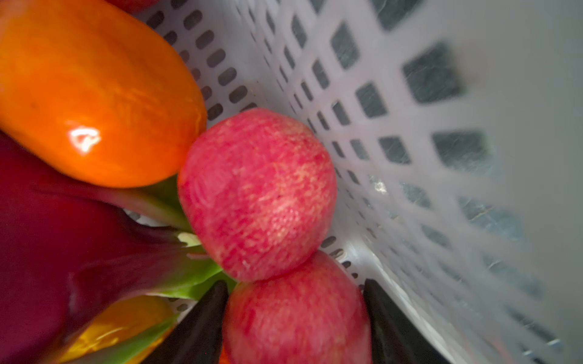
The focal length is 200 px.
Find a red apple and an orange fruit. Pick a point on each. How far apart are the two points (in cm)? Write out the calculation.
Red apple: pixel (258, 177), depth ≈ 5.7 cm
Orange fruit: pixel (102, 104), depth ≈ 5.8 cm
Difference across the image ≈ 4.9 cm
Depth difference = 5.8 - 5.7 = 0.1 cm
Distance = √(difference across the image² + depth difference²) = √(4.9² + 0.1²) = 4.9 cm
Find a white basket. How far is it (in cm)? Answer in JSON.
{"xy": [341, 58], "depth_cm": 4.3}
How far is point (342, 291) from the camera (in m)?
0.073
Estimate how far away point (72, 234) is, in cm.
6.5
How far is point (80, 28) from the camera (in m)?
0.056
